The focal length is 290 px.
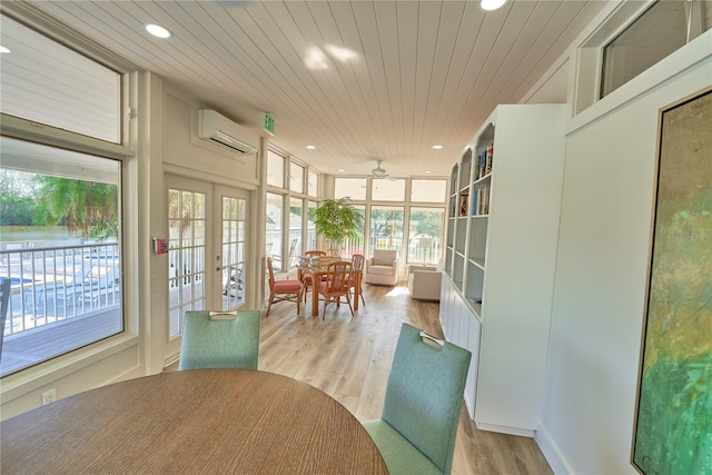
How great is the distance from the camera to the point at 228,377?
1361mm

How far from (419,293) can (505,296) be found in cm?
349

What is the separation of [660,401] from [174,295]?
143 inches

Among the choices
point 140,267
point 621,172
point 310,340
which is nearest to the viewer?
point 621,172

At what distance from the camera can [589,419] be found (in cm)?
154

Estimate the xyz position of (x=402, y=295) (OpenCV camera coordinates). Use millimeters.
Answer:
(956, 1198, 6023)

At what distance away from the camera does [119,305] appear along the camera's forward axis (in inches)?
97.7

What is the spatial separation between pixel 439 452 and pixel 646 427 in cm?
80

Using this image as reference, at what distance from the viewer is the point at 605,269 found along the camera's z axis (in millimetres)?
1468

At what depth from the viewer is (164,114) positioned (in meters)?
2.62

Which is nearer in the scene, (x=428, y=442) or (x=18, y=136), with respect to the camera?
(x=428, y=442)

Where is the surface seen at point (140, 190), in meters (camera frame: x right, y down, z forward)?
(-1.83, -0.40, 2.47)

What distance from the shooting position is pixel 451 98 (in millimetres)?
2746

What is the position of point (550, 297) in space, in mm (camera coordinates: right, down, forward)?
(1344, 416, 2014)

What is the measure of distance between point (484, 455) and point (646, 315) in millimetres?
1403

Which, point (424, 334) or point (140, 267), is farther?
point (140, 267)

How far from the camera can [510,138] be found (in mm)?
2023

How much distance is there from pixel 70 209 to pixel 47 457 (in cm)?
187

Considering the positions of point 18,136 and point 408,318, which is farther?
point 408,318

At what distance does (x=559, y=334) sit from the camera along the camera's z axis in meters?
1.90

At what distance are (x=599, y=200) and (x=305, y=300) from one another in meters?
4.53

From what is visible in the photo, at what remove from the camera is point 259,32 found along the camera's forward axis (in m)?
1.84

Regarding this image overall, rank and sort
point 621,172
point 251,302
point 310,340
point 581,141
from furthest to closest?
point 251,302 → point 310,340 → point 581,141 → point 621,172
